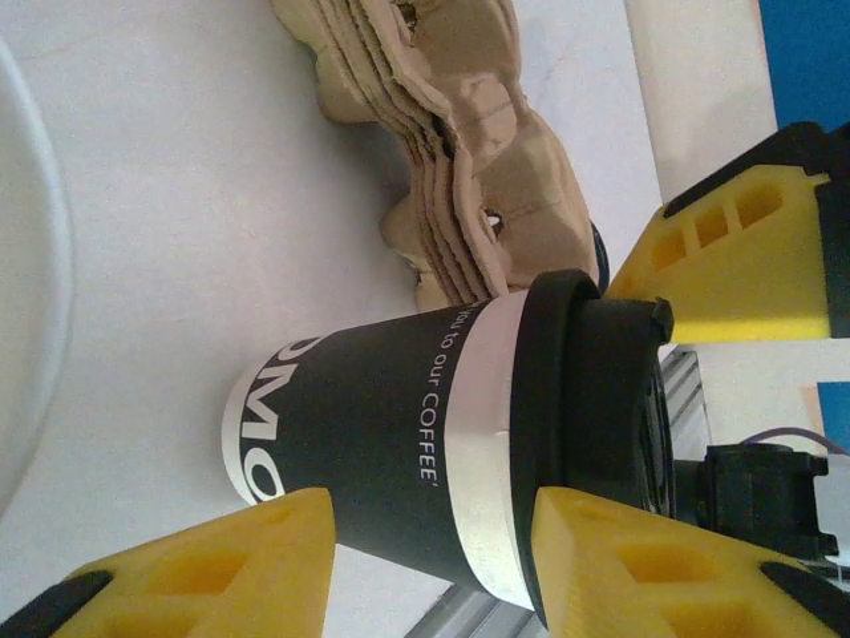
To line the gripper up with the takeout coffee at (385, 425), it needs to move 1 cm to the left.
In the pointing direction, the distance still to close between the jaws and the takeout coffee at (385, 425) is 3 cm.
